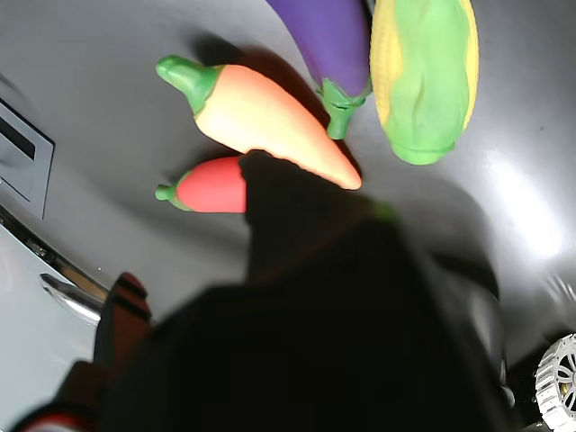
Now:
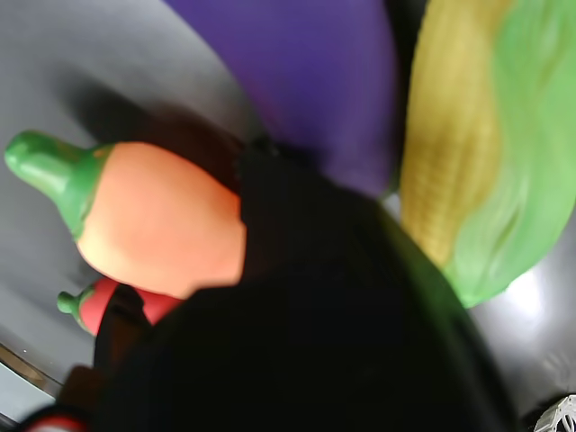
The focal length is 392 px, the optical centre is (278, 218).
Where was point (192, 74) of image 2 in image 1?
[269, 29]
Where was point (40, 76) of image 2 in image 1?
[171, 28]
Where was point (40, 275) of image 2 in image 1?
[140, 177]
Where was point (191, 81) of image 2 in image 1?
[268, 33]
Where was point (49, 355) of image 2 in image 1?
[126, 265]
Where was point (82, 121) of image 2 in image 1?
[198, 56]
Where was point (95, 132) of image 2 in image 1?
[207, 63]
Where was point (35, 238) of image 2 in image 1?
[145, 142]
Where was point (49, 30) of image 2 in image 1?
[179, 0]
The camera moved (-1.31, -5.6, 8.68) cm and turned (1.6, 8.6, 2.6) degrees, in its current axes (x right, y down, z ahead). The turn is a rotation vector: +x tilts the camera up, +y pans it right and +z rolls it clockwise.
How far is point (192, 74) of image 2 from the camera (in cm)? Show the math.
Match in image 1: (269, 29)
Lens distortion: too large to triangulate
Depth ≈ 11.3 cm
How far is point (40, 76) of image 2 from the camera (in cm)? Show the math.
Match in image 1: (171, 28)
Lens distortion: too large to triangulate
Depth ≈ 11.4 cm
